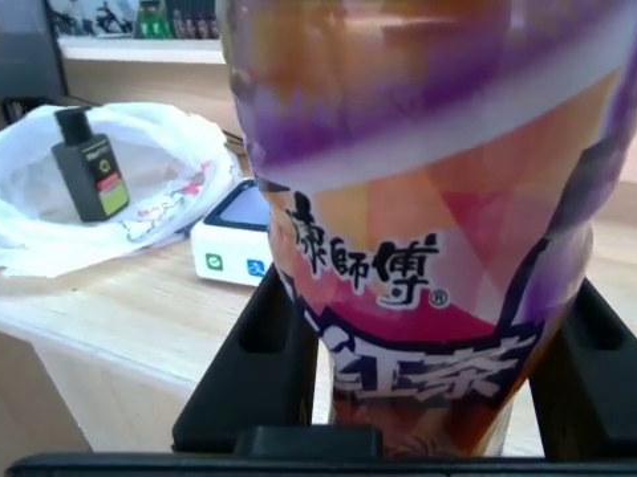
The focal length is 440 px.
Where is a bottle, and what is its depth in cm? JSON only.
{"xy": [84, 154], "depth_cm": 52.0}
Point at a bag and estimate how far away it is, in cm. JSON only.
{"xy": [28, 237], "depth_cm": 46.3}
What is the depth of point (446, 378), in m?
0.079
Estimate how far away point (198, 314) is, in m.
0.392
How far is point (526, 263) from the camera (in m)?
0.067
